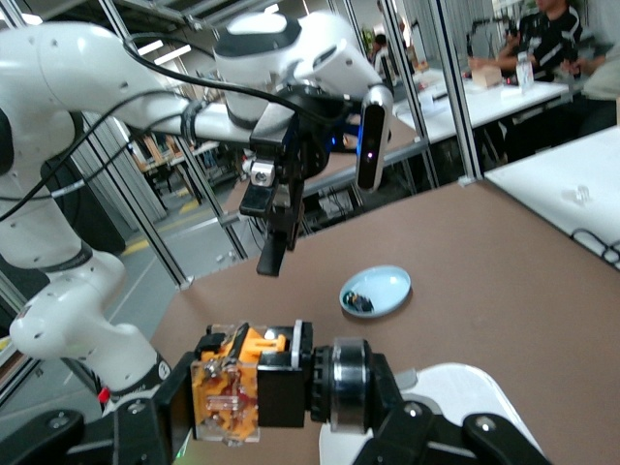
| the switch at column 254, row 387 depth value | 5.2 inches |
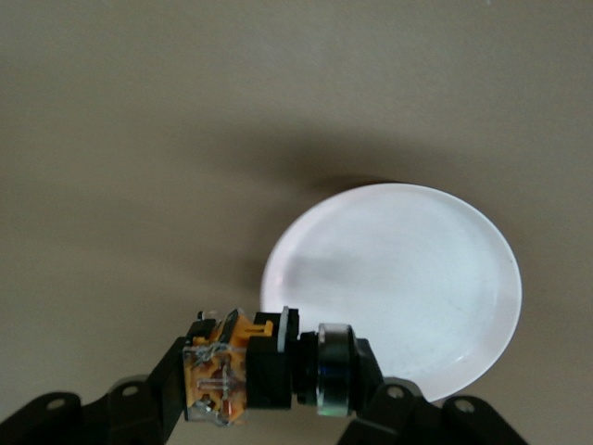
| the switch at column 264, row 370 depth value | 5.2 inches |
